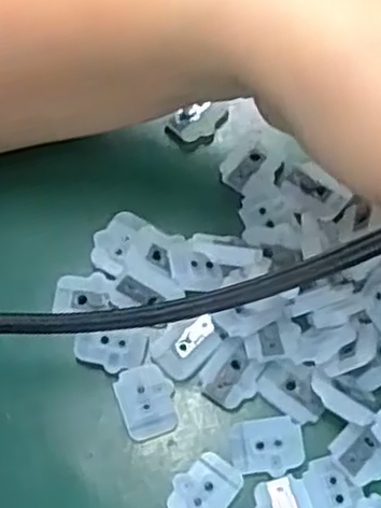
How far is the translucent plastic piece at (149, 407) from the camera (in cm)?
23.1
